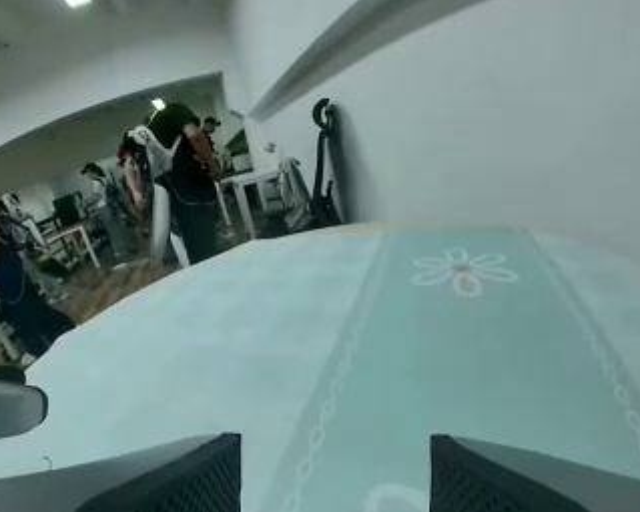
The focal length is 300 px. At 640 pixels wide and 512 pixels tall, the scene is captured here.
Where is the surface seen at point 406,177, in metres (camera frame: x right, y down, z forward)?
(0.377, -0.350, 1.305)

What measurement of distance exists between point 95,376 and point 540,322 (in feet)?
1.76

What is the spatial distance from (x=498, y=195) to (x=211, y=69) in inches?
146.70

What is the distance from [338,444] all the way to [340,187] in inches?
73.39

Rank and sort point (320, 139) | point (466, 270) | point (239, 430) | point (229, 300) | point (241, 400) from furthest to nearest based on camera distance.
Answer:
point (320, 139) > point (229, 300) > point (466, 270) > point (241, 400) > point (239, 430)

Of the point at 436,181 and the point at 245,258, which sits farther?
the point at 436,181

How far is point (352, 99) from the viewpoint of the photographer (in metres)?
1.52

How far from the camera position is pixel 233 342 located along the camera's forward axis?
353 millimetres

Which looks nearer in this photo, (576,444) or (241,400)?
(576,444)

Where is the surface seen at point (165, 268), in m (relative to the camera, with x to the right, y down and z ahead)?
(-1.668, 0.109, 3.130)

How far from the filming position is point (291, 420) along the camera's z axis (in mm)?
227

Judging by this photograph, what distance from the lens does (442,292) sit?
0.36 m

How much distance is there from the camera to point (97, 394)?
29.9 cm

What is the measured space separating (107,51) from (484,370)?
4439 mm

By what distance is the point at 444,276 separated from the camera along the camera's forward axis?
15.73 inches

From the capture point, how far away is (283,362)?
29.9 centimetres

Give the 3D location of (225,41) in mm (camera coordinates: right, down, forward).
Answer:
(-1156, -2611, 3291)

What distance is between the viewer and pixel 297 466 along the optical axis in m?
0.19

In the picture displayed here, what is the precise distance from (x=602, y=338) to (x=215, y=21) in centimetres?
441.7

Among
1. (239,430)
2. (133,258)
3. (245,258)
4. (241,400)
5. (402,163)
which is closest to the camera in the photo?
(239,430)

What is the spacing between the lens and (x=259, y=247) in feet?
2.24

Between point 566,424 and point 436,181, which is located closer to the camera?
point 566,424

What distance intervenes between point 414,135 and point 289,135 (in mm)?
1709
